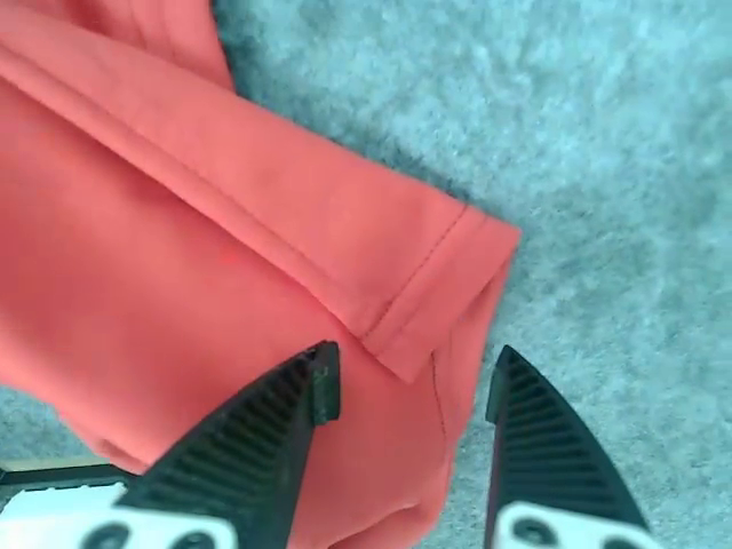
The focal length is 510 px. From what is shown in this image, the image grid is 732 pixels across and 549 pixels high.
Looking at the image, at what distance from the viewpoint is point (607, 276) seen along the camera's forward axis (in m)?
0.16

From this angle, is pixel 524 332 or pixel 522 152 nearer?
pixel 522 152

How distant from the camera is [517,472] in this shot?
0.09 metres

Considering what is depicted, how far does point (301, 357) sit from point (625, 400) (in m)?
0.12

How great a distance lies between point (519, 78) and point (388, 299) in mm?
67

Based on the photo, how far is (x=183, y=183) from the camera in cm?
12.9

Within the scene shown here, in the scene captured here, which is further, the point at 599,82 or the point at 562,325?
the point at 562,325

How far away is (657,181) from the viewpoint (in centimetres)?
14.3

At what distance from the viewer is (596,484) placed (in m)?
0.08

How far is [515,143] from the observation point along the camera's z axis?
0.461 ft

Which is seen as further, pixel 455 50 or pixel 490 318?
pixel 490 318

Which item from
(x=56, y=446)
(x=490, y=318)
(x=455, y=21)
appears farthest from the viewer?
(x=56, y=446)

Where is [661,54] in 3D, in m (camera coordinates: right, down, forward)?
(0.070, -0.054, 0.127)

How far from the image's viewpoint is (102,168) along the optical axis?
132 millimetres

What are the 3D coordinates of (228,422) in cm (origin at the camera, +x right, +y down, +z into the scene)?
(-2.8, 2.8, 9.8)

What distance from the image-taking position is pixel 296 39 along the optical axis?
0.13 metres

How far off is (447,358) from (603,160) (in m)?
0.07

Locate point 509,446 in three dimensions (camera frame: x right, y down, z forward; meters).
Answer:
(0.024, 0.031, 0.095)

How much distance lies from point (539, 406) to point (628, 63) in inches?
3.47

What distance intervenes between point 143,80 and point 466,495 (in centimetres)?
18.6

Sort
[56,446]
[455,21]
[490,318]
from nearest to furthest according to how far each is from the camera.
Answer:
1. [455,21]
2. [490,318]
3. [56,446]

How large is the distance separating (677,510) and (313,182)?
0.645ft

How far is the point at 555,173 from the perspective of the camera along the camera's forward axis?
14.4 cm
